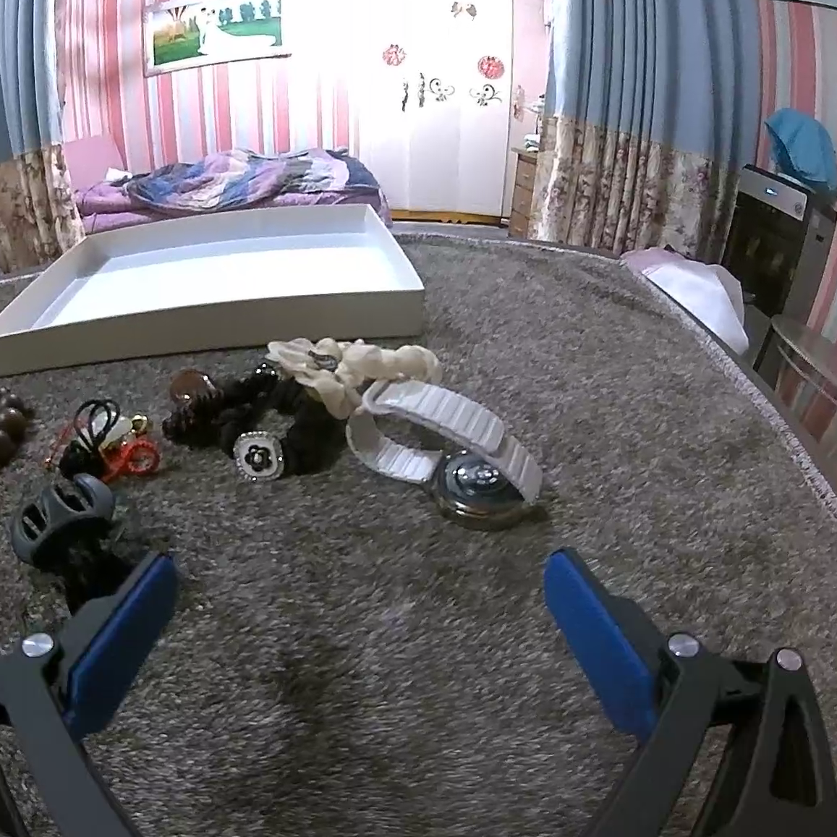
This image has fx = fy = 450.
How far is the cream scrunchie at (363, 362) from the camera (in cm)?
18.8
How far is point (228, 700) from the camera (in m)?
0.116
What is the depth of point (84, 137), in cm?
269.4
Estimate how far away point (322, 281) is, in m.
0.360
